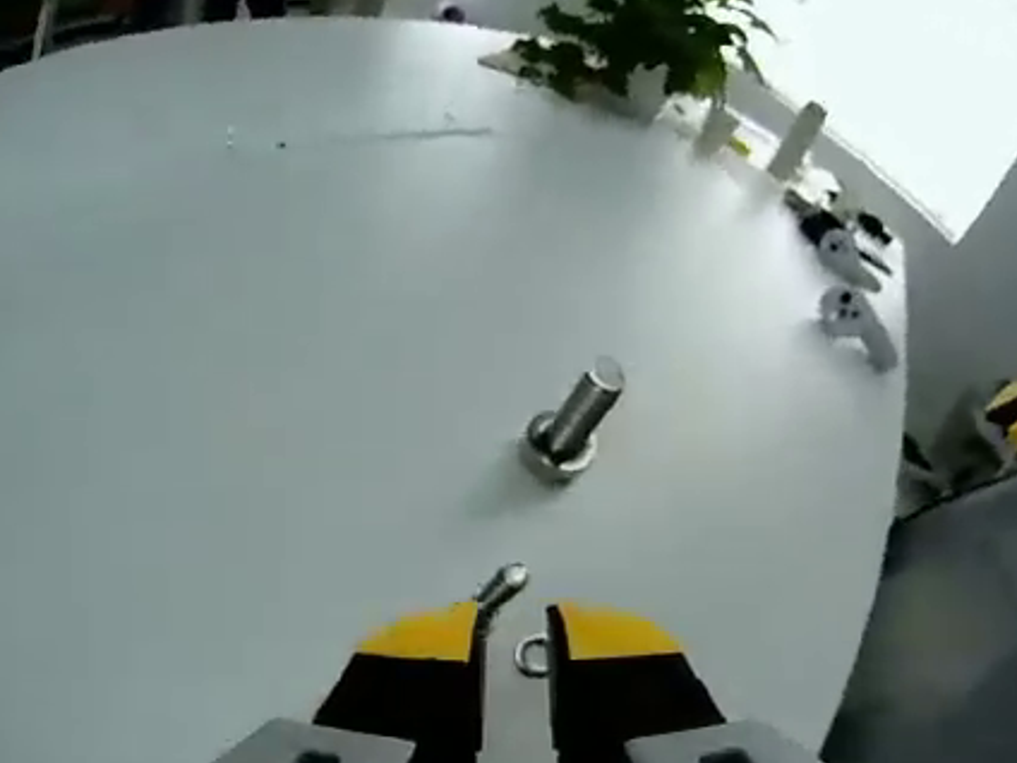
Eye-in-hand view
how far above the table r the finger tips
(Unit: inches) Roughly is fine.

About 3 inches.

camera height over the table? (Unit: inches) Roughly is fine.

About 8 inches.

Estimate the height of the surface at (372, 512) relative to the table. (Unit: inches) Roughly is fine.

About 0 inches.

